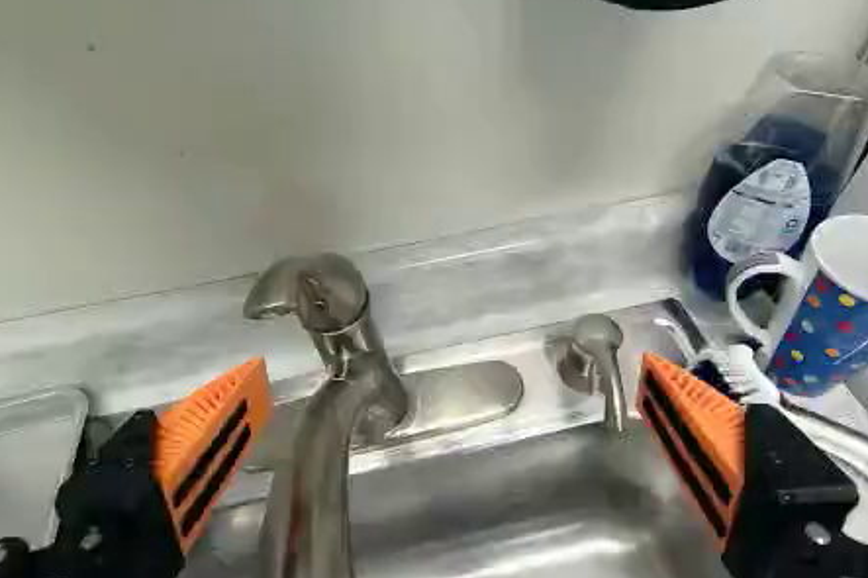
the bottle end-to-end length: 0.211 m.
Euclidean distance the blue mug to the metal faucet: 0.360 m.
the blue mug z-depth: 0.313 m.
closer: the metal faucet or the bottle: The metal faucet.
